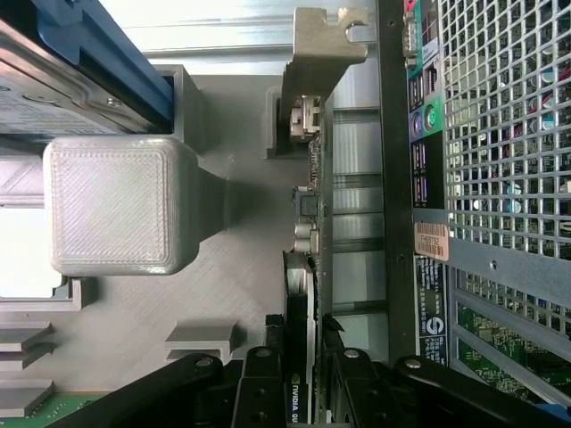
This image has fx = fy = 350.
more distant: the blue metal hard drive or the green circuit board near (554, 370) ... The green circuit board
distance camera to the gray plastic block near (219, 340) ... 19 centimetres
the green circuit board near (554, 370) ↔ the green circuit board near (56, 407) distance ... 29 centimetres
